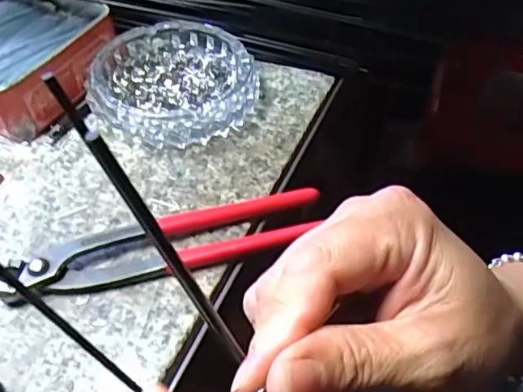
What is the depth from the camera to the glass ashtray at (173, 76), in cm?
41.9
